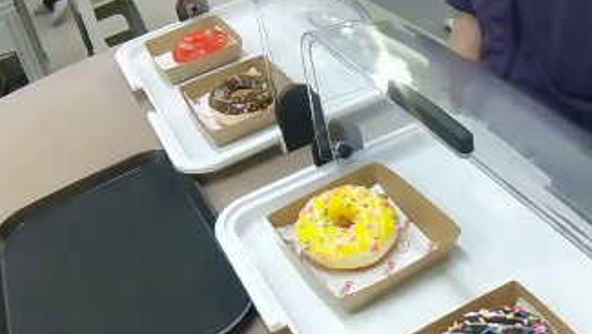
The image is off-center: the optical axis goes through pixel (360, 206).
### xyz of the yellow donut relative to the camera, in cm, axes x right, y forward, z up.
[-1.0, 60.2, -1.7]

